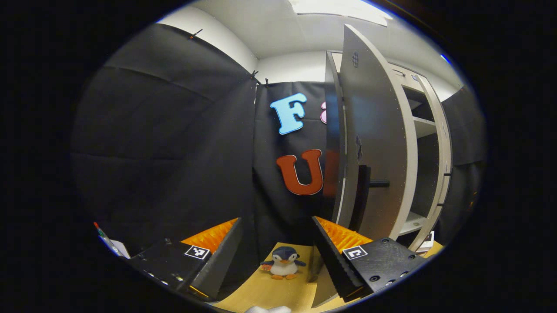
Operator: Which is the far one, the penguin toy at (283, 263) or the point at (334, 72)? Answer in a sentence.
Robot: The penguin toy at (283, 263) is the farther one.
Operator: How far from the point at (313, 74) is the penguin toy at (283, 263)? Tell me briefly.
Robot: 71.4 inches or so.
Operator: depth of the point at (266, 57) relative to the point at (323, 243), how much more
Tell me briefly.
Robot: 52.7 inches, approximately.
Operator: Next: the point at (313, 74) or the point at (192, 207), which is closer to the camera? Answer in a sentence.
Robot: The point at (192, 207) is nearer the lens.
Operator: how much behind the point at (242, 150) is the point at (263, 175)
Answer in a sentence.
Robot: My estimate is 5.1 inches.
Operator: What's the spatial distance between the point at (263, 175) and the point at (266, 57)? Tell me briefly.
Robot: ~70.4 inches
